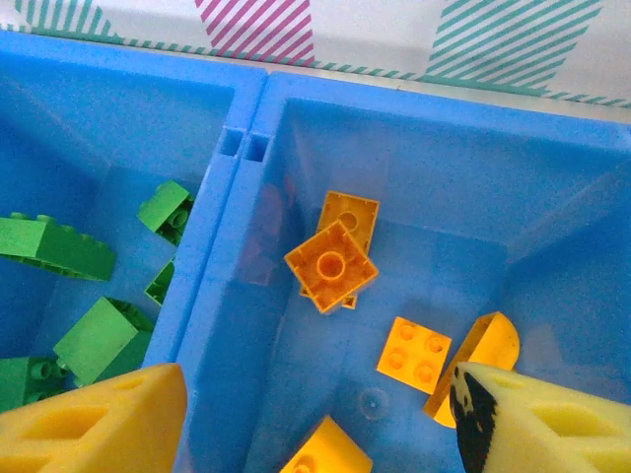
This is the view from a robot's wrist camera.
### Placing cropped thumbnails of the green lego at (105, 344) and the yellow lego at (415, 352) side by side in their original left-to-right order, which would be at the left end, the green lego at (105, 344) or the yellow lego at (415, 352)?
the green lego

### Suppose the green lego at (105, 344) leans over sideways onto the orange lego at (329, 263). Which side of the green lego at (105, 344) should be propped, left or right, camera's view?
right

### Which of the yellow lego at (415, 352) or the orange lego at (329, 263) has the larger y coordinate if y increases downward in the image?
the yellow lego

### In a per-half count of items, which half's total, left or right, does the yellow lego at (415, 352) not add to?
left

